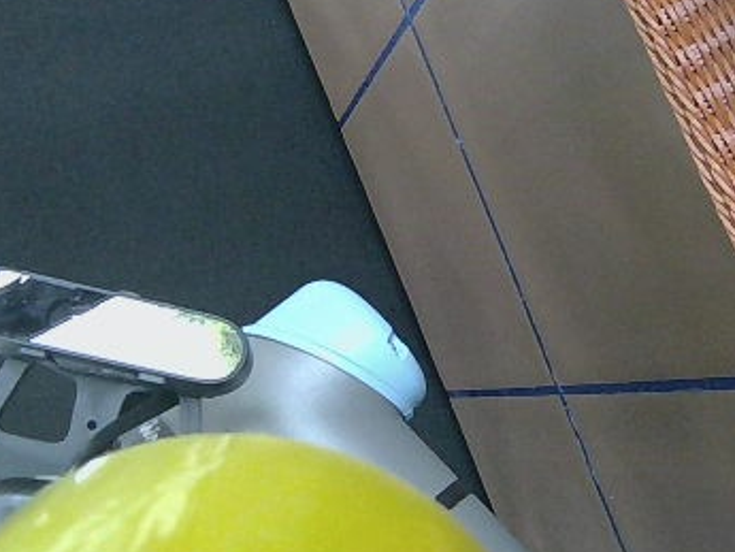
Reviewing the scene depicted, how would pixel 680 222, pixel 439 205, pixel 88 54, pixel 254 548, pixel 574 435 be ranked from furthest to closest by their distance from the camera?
pixel 88 54, pixel 439 205, pixel 574 435, pixel 680 222, pixel 254 548

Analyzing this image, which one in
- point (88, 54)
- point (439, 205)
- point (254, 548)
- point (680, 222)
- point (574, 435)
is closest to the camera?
point (254, 548)

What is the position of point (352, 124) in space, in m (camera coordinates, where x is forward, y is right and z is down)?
(1.298, -0.019, -0.199)

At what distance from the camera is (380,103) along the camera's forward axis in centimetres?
116.4

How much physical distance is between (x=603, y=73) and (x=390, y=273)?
2.318 ft

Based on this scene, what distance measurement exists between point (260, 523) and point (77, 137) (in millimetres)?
1261

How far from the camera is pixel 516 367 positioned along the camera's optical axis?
1.053 metres

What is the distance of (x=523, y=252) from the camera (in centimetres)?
92.9

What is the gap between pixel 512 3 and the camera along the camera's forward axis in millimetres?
765

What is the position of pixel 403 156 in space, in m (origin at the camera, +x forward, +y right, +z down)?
(1.150, 0.043, -0.140)

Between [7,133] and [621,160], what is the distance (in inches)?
34.51

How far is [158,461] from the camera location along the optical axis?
0.430 feet

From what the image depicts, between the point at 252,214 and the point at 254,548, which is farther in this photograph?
the point at 252,214

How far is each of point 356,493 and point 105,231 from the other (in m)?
1.219

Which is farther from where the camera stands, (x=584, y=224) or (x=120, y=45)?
(x=120, y=45)

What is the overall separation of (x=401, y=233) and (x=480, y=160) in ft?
1.133

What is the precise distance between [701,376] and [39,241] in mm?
884

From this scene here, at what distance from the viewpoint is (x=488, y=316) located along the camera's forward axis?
1083mm

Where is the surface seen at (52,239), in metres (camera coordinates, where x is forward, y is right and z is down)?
(1.283, -0.400, -0.046)

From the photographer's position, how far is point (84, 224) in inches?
50.88

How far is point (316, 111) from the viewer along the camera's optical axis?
136.8 cm

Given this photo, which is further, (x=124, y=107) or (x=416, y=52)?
(x=124, y=107)

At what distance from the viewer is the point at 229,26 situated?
4.462 feet
